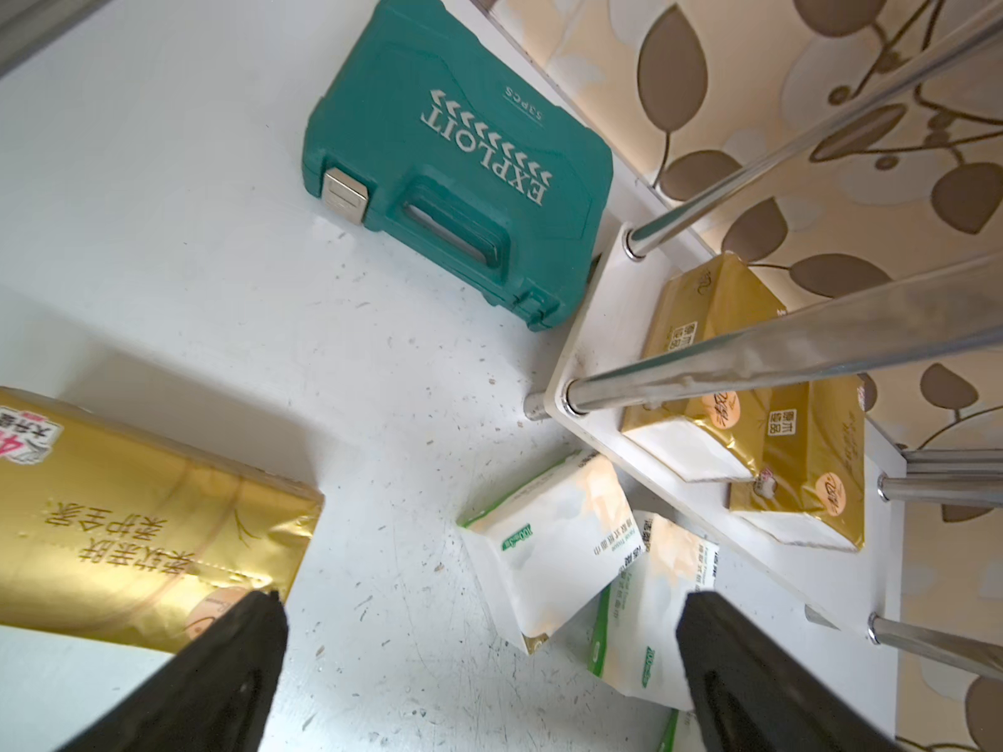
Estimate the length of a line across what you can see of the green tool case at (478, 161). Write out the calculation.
True span ≈ 23.6 cm
Edge pixels: (337, 75), (596, 233)
Span in pixels = √((596 − 337)² + (233 − 75)²) = 303 px
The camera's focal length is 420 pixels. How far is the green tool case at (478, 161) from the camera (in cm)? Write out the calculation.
Depth = focal length × true span ÷ span in pixels = 420 × 23.6 ÷ 303 = 32.7 cm
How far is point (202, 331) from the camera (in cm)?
28.3
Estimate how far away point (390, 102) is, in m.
0.32
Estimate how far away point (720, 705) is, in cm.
8.3
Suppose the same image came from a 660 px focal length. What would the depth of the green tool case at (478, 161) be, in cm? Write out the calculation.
Depth = focal length × true span ÷ span in pixels = 660 × 23.6 ÷ 303 = 51.4 cm
